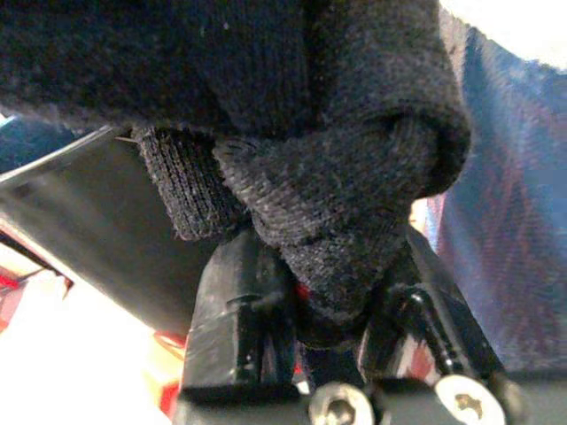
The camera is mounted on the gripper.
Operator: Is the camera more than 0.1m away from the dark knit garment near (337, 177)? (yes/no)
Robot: No
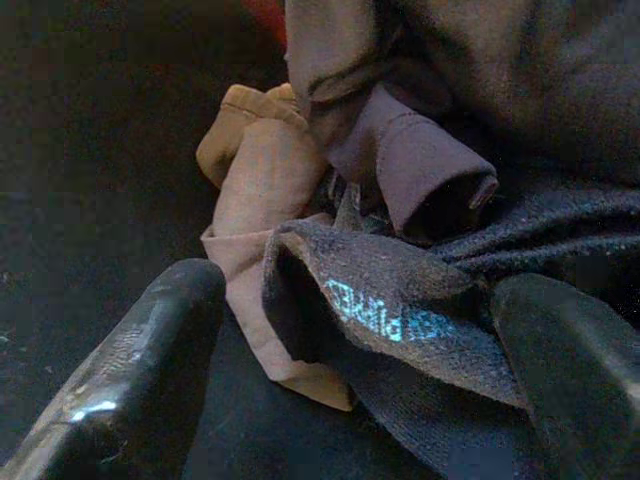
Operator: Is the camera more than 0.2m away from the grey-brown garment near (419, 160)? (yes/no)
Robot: No
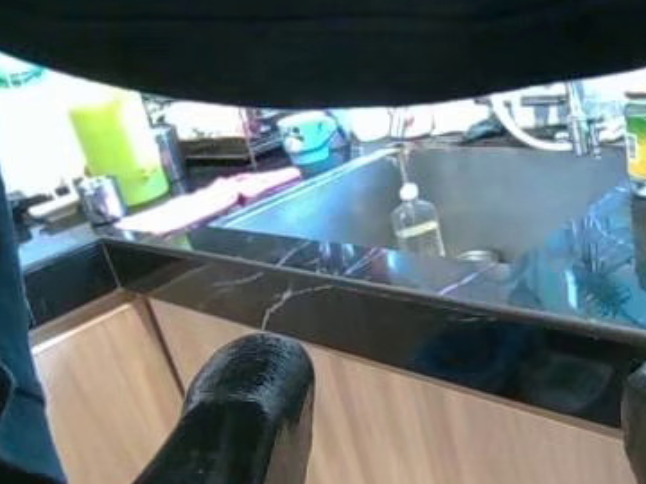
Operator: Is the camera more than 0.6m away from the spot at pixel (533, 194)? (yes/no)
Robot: Yes
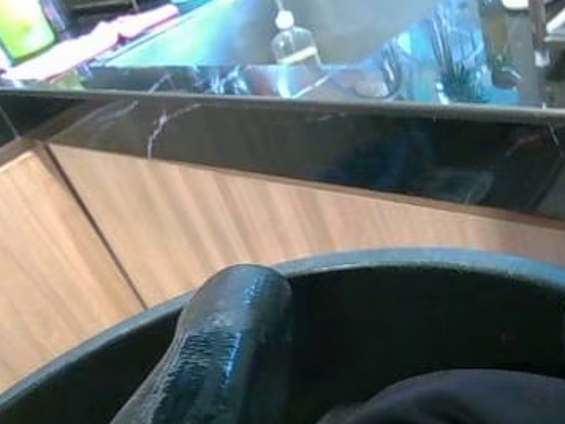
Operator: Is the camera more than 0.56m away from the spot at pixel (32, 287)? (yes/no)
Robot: Yes
